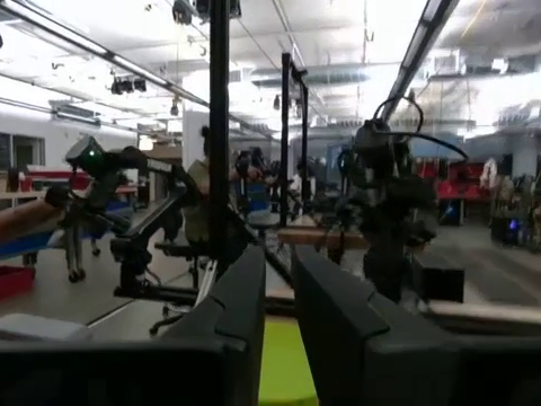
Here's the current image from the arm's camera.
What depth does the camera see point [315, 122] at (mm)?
approx. 5226 millimeters
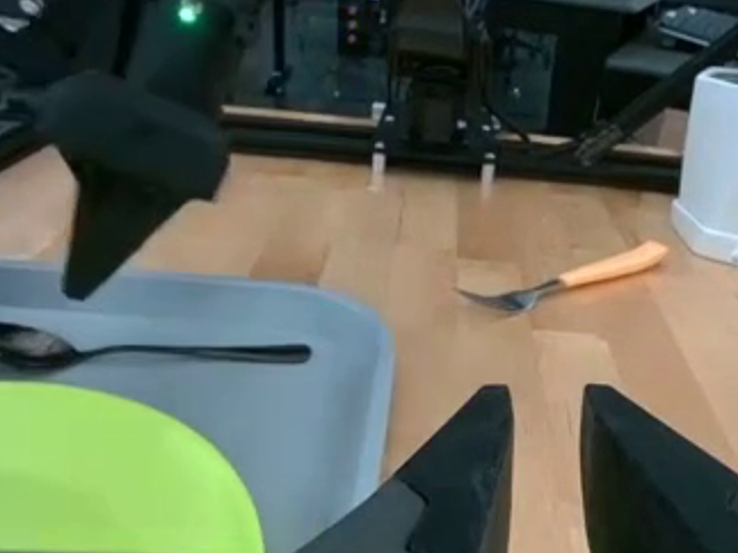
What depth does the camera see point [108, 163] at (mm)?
approx. 279 millimeters
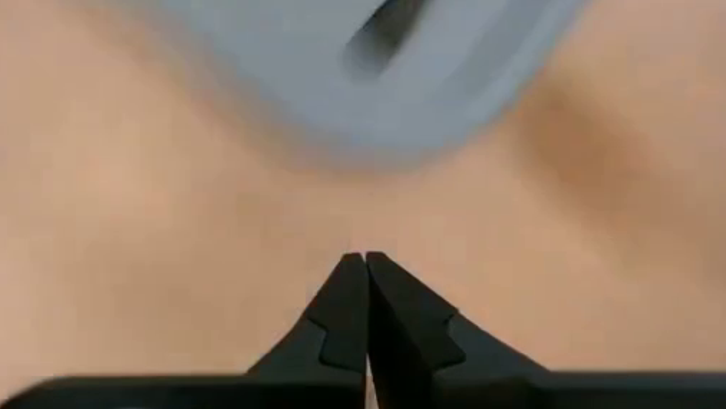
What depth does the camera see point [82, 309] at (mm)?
approx. 147 millimeters
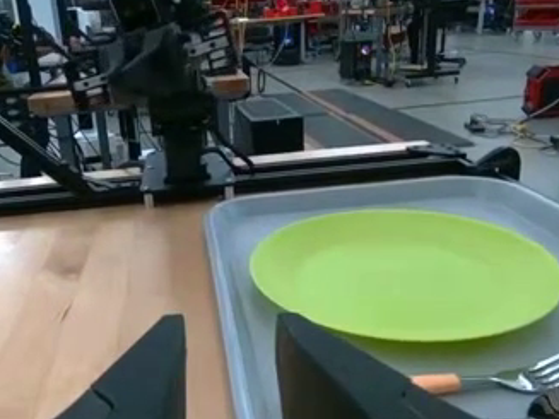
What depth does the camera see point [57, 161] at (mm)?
approx. 683 millimeters
